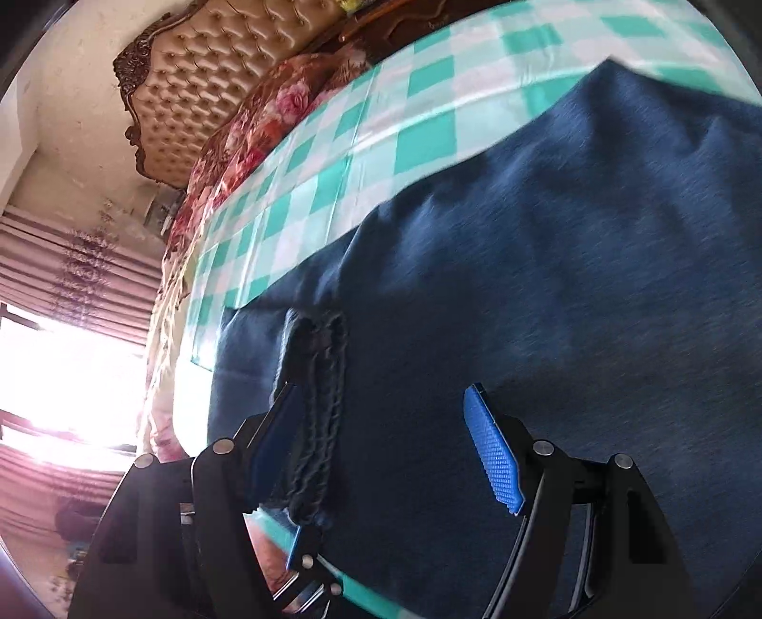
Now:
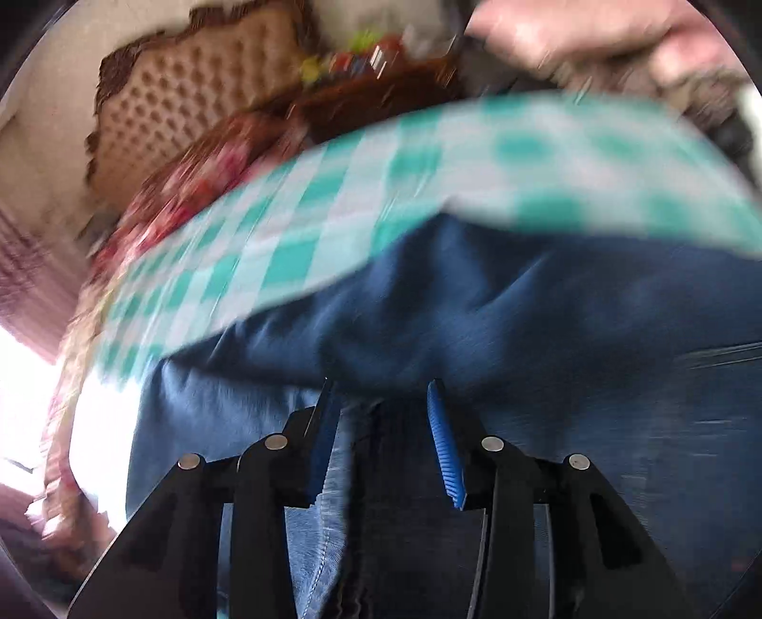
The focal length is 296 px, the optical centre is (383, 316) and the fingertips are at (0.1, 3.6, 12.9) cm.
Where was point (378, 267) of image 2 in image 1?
[562, 118]
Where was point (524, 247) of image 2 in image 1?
[698, 103]
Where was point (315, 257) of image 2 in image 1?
[458, 131]
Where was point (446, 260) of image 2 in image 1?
[634, 109]
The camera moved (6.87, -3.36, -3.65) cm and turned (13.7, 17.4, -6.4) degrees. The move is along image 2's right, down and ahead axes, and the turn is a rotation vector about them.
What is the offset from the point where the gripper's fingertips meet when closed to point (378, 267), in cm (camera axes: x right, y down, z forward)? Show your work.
Match in image 1: (562, 118)
Lens distortion: too large to triangulate
Depth ≈ 19.1 cm
Right of the camera = (x − centre x) × depth ÷ focal length = (378 − 383) × 19.1 ÷ 296 = -0.3 cm
Down from the camera = (y − centre y) × depth ÷ focal length = (267 − 316) × 19.1 ÷ 296 = -3.2 cm
From the fingertips = (right, down, depth) − fingertips = (-0.3, -3.2, 19.1) − (0.1, 3.6, 12.9) = (-0.4, -6.8, 6.2) cm
Between the fingers? no
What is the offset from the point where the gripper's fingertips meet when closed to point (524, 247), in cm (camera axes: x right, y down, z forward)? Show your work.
Match in image 1: (698, 103)
Lens distortion: too large to triangulate
Depth ≈ 15.7 cm
Right of the camera ≈ 8.3 cm
Down from the camera ≈ -4.0 cm
From the fingertips = (right, down, depth) − fingertips = (8.3, -4.0, 15.7) − (0.1, 3.6, 12.9) = (8.2, -7.6, 2.8) cm
Between the fingers? no
